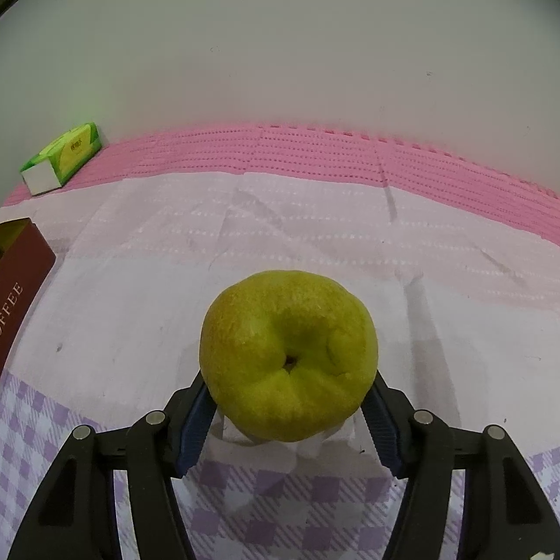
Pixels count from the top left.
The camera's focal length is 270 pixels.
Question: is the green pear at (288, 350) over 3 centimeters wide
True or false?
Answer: true

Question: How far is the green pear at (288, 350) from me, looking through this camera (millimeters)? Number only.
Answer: 82

